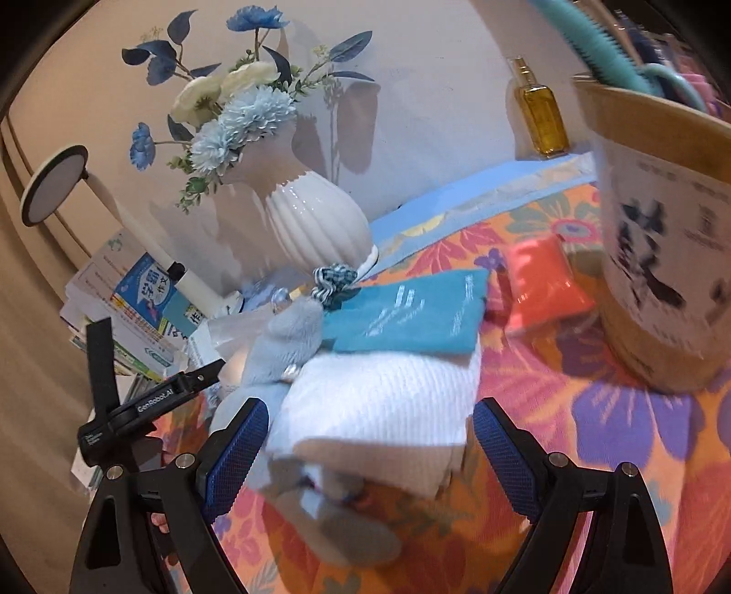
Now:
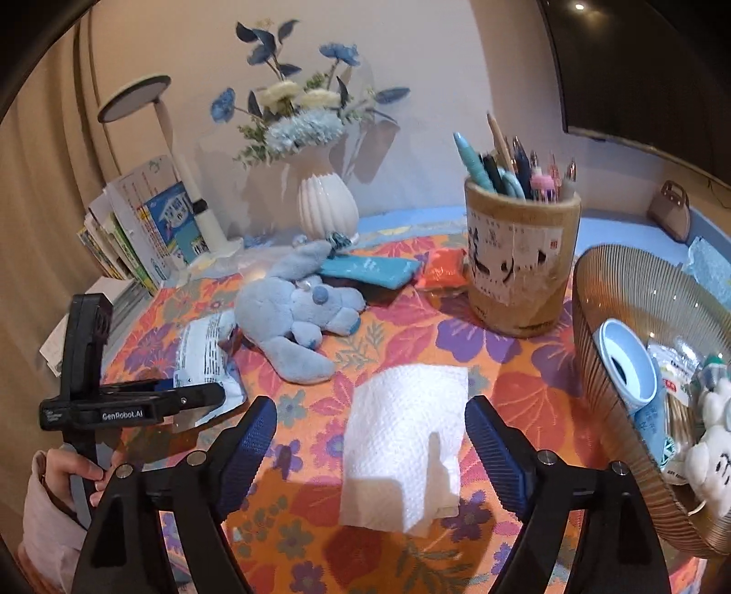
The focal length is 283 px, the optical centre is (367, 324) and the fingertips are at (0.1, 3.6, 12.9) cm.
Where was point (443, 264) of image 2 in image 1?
[542, 273]
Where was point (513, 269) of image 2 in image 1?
[730, 294]
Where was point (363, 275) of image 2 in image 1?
[406, 343]
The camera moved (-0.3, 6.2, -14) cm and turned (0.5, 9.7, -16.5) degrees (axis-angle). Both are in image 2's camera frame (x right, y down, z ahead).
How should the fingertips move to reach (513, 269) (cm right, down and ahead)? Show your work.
In image 1: (730, 294)
Lens distortion: too large to triangulate
Depth ≈ 18.4 cm
Right of the camera ≈ 10.7 cm
Down from the camera ≈ -4.0 cm
From the fingertips = (right, down, depth) - fingertips = (10.7, -4.0, 18.4) - (0.1, 3.6, 12.9) = (10.6, -7.6, 5.5) cm
Would closing now pinch that exact spot? no
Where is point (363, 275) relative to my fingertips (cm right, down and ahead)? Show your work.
In image 1: (406, 343)
Lens distortion: small
Corrected for the turn = (406, 343) rotated by (-0.5, -9.7, 16.5) degrees = (351, 349)
Parallax in y = 349 - 275 = 74 px
Pixels from centre = 349 - 324 = 25 px
Depth = (focal length × move down - pixels from centre × move ahead) / parallax = (283 × 6.2 - 25 × (-14)) / 74 = (1754.6 - (-350)) / 74 = 2104.6 / 74 = 28.4 cm
Right of the camera = (x - centre x) × depth / focal length = (363 - 367) × 28.4 / 283 = -0.4 cm
Down from the camera = (y - centre y) × depth / focal length = (275 - 324) × 28.4 / 283 = -4.9 cm
From the fingertips = (right, down, depth) - fingertips = (-0.4, -4.9, 28.4) - (0.1, 3.6, 12.9) = (-0.5, -8.5, 15.5) cm
Would closing now pinch that exact spot? no
